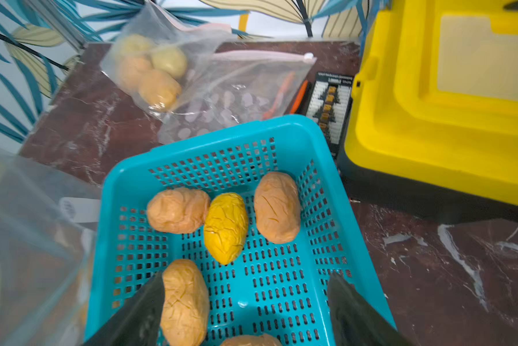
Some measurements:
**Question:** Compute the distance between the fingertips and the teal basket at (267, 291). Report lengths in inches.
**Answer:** 7.5 inches

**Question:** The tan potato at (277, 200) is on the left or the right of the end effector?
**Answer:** Right

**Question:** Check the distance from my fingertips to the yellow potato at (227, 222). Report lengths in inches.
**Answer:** 6.1 inches

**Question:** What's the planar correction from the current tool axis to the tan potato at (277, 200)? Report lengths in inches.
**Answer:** 1.5 inches to the right / 2.0 inches down

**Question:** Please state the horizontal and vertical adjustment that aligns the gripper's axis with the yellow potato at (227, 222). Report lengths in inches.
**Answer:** 0.9 inches to the left / 3.1 inches down

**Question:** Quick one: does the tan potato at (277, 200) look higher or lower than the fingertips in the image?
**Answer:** Higher

